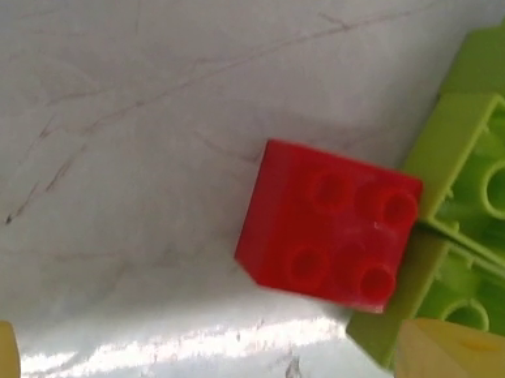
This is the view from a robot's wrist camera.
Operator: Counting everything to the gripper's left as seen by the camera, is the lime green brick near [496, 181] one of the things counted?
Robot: no
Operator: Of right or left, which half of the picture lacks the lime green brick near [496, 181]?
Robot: left
